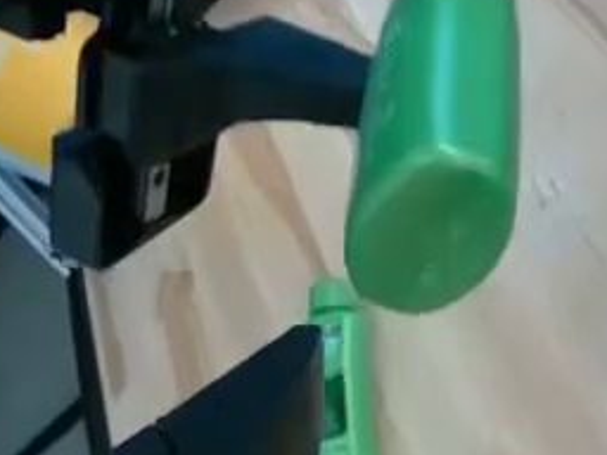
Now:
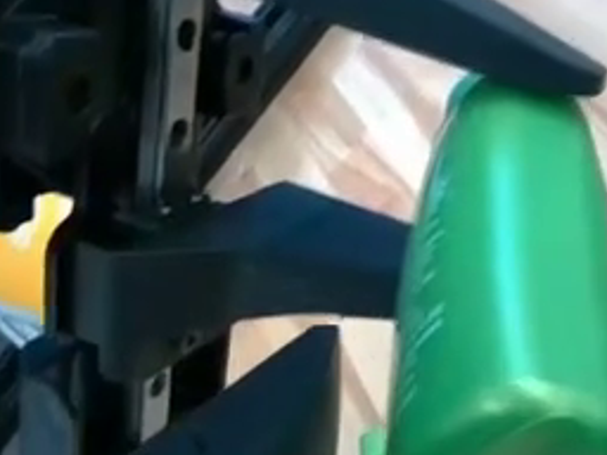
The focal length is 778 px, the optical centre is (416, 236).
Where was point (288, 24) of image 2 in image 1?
out of view
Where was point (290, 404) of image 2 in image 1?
on the gripper
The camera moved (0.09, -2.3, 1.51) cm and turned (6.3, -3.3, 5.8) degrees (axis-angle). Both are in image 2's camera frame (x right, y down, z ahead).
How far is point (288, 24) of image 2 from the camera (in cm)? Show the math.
In image 1: out of view, so can't triangulate
Depth ≈ 55.7 cm
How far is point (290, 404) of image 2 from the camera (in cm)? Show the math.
In image 1: it moves with the camera, so can't triangulate
Depth ≈ 8.1 cm
